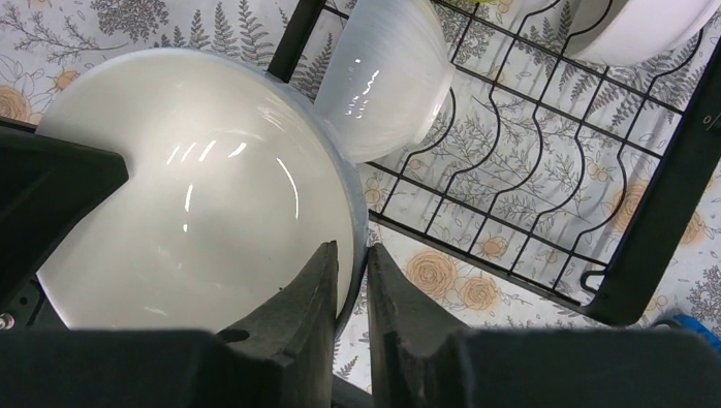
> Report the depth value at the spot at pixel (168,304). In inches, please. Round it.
7 in
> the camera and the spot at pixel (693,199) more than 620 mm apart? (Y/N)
N
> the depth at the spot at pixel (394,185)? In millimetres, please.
351 mm
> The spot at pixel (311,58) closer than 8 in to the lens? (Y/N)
N
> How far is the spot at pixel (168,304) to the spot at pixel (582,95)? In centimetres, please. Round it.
33 cm
